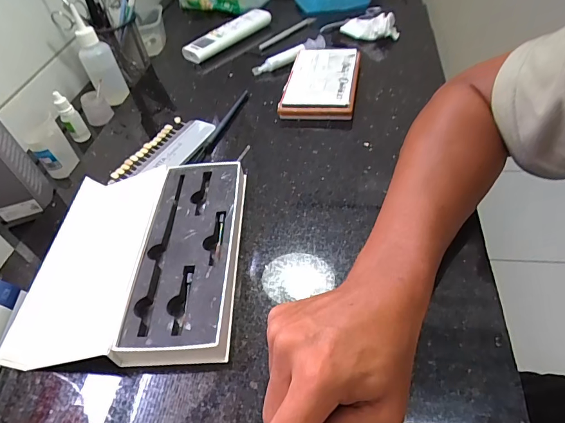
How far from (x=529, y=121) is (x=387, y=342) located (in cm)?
21.6

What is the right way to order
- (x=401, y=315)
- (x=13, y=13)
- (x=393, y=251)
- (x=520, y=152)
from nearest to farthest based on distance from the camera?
1. (x=401, y=315)
2. (x=393, y=251)
3. (x=520, y=152)
4. (x=13, y=13)

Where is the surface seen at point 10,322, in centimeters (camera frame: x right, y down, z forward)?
(-24.3, 9.9, 34.6)

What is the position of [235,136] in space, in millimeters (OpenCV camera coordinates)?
(-60, -95, 490)

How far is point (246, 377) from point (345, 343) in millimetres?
104

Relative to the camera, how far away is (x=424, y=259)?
27.8 cm

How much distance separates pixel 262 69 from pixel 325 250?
339mm

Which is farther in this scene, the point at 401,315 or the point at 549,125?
the point at 549,125

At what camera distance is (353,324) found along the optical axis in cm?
24.0

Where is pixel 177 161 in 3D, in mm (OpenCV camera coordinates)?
(-128, -61, 474)

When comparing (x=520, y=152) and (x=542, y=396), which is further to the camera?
(x=542, y=396)

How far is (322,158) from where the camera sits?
17.51 inches

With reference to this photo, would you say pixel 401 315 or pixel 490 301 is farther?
pixel 490 301

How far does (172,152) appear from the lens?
0.478m

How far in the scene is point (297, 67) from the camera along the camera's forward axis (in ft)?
1.832

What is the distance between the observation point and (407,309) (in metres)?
0.258

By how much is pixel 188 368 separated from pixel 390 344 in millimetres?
162

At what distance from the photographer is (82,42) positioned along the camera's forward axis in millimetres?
549

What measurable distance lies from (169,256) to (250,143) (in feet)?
0.629

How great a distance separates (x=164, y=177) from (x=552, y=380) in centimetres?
52.4

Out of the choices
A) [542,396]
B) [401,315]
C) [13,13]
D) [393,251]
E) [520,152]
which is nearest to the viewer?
[401,315]

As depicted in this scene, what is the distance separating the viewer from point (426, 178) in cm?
31.9

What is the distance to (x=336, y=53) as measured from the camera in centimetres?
54.9
